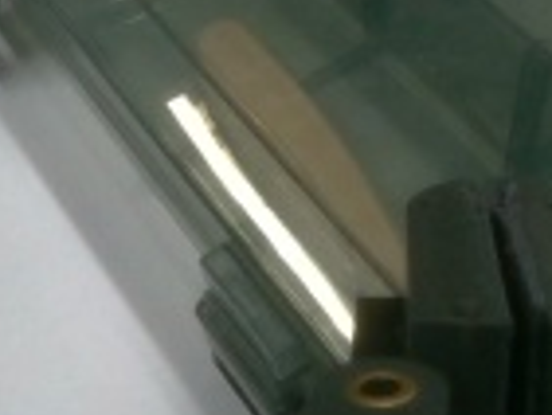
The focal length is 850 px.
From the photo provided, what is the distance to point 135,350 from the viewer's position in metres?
0.168

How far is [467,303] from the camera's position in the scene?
3.03 inches

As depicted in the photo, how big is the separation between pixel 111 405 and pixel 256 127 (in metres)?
0.067

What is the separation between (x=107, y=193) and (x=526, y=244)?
11.8 cm

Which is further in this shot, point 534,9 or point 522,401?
point 534,9

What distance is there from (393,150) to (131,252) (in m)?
0.059

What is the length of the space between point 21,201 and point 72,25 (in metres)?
0.048

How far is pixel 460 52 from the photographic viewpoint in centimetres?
17.1

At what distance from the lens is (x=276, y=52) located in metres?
0.203

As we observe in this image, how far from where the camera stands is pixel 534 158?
167 millimetres

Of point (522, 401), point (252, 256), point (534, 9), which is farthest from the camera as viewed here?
point (534, 9)

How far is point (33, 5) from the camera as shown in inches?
6.59

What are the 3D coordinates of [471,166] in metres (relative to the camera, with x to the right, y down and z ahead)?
(0.042, -0.009, 0.180)

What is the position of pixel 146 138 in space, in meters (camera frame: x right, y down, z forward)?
(-0.020, -0.011, 0.143)

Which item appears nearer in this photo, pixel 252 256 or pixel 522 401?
pixel 522 401

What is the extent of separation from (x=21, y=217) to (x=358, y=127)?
7.3 cm

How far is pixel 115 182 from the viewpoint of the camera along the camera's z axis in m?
0.189

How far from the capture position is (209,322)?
0.137m

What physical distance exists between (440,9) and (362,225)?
4.7 centimetres

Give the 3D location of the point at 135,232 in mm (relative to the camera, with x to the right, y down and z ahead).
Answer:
(-28, 5, 181)

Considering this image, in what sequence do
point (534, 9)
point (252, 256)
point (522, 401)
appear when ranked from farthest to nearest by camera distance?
point (534, 9) > point (252, 256) > point (522, 401)

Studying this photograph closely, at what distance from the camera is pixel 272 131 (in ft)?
0.626
